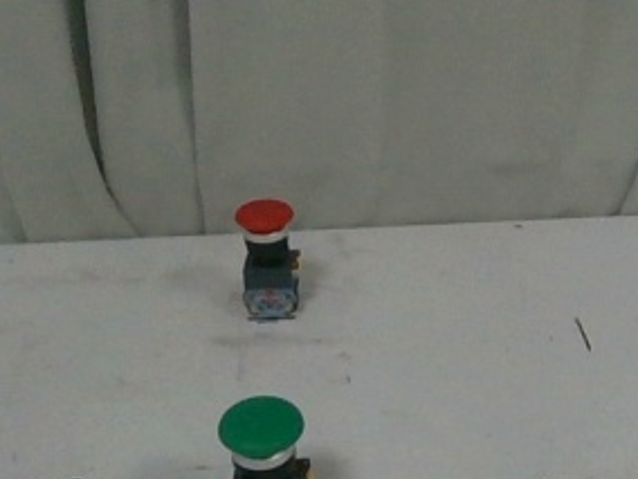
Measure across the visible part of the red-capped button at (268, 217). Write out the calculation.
Physical size ≈ 3.7 cm
Edges: (237, 217), (293, 217)
Apparent size = 293 - 237 = 56 px
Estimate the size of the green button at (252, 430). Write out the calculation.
Physical size ≈ 3.6 cm
Edges: (226, 444), (296, 409)
Apparent size = √((296 - 226)² + (444 - 409)²) = 78 px
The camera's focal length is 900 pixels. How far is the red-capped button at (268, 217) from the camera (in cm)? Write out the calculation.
Distance from the camera = focal length × physical size / apparent size = 900 × 3.7 / 56 = 59.5 cm
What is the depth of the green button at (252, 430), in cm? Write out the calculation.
Distance from the camera = focal length × physical size / apparent size = 900 × 3.6 / 78 = 41.5 cm
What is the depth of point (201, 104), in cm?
63.7
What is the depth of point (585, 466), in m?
0.480
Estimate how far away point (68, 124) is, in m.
0.638
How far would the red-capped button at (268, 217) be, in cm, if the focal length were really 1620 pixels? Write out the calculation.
Distance from the camera = focal length × physical size / apparent size = 1620 × 3.7 / 56 = 107.0 cm
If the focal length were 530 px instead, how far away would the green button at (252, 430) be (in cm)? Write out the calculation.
Distance from the camera = focal length × physical size / apparent size = 530 × 3.6 / 78 = 24.5 cm
